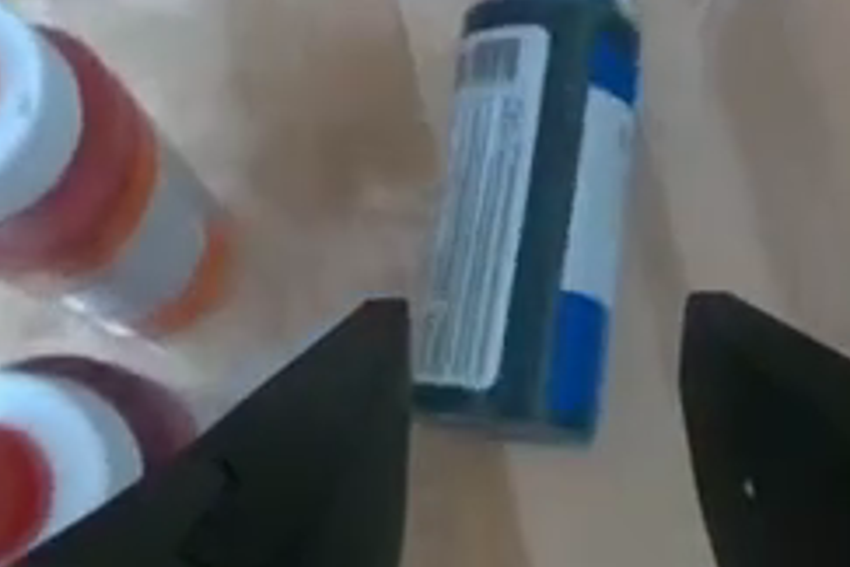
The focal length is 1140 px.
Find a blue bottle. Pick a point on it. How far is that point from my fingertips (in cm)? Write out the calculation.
Where the fingertips would meet: at (560, 347), depth ≈ 11.0 cm
Blue bottle: at (529, 225), depth ≈ 19.2 cm
Forward = object depth - fingertip depth = 19.2 - 11.0 = 8.2 cm
Right of the fingertips ≈ 0.3 cm
Down from the fingertips ≈ -0.6 cm
Distance = sqrt(forward^2 + right^2 + down^2) = sqrt(8.2^2 + 0.3^2 + (-0.6)^2) = 8.2 cm
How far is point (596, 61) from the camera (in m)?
0.20
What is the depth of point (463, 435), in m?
0.22
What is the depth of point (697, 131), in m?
0.24
